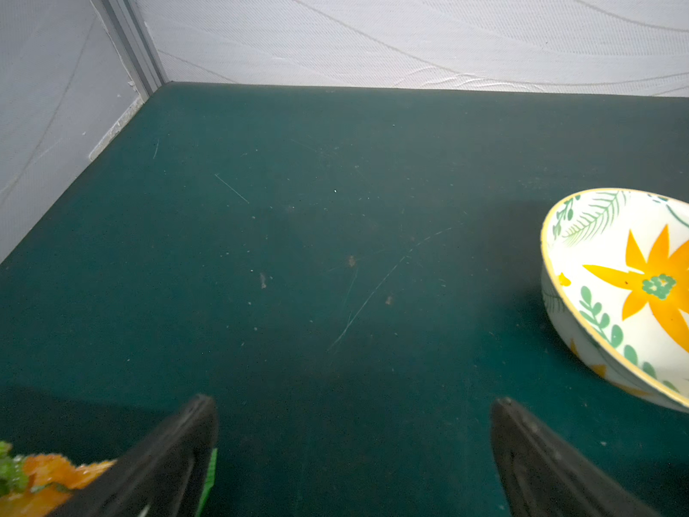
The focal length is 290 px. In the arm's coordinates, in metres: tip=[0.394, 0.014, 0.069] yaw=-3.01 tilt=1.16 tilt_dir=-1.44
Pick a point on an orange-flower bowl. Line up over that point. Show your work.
Orange-flower bowl: pixel (657, 282)
Where the gripper would land: (353, 445)
Error right in the picture ≈ 0.187 m
Error up in the picture ≈ 0.076 m
Picture right, in the arm's axes = (cos(yaw), sin(yaw)) = (cos(-3.01), sin(-3.01)) = (-0.991, -0.131)
Picture up, in the arm's axes = (-sin(yaw), cos(yaw)) = (0.131, -0.991)
Move = error right · picture right + error up · picture up = 0.187 · (-0.991, -0.131) + 0.076 · (0.131, -0.991) = (-0.175, -0.100) m
Target = tip + move = (0.394, 0.014) + (-0.175, -0.100) = (0.219, -0.086) m
Distance to move = √((-0.175)² + (-0.100)²) = 0.202 m
Lined up before the move (within 0.02 m)? 0.202 ≥ 0.02, so no
